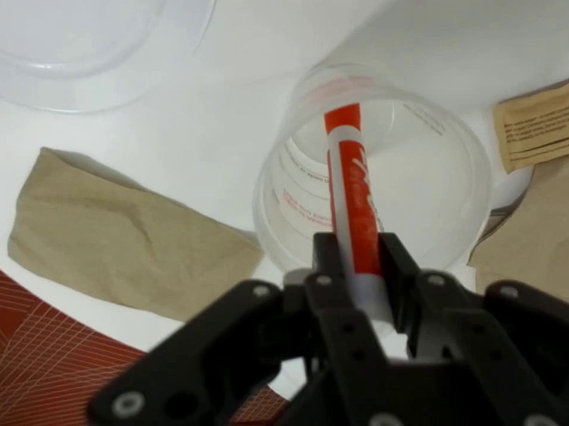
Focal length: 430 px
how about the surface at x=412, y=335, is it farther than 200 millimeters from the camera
no

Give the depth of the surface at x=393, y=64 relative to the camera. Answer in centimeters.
24.5 centimeters

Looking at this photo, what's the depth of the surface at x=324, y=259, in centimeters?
14.4 centimeters

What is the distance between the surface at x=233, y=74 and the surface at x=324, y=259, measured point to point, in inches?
5.7 inches

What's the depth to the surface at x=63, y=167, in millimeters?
267 millimeters

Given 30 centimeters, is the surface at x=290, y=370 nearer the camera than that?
no

